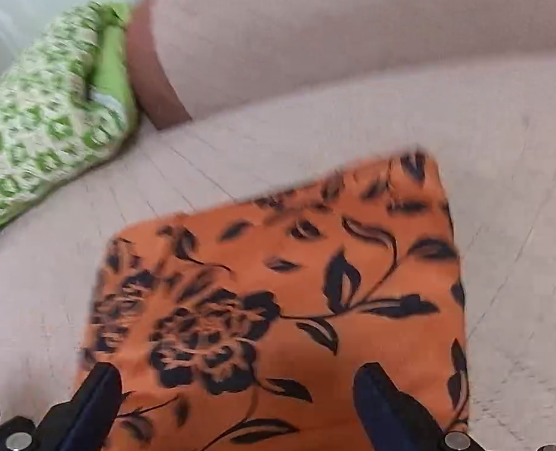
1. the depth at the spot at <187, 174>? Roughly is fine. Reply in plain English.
The spot at <187, 174> is at a depth of 17 in.
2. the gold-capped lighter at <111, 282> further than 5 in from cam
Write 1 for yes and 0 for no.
I don't see any gold-capped lighter in this image.
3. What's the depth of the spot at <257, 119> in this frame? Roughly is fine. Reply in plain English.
The distance between the lens and the spot at <257, 119> is 18 in.
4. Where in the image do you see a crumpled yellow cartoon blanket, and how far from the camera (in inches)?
This photo doesn't show any crumpled yellow cartoon blanket.
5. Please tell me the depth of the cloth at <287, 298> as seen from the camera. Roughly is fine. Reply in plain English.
In camera coordinates, the cloth at <287, 298> has a depth of 8 in.
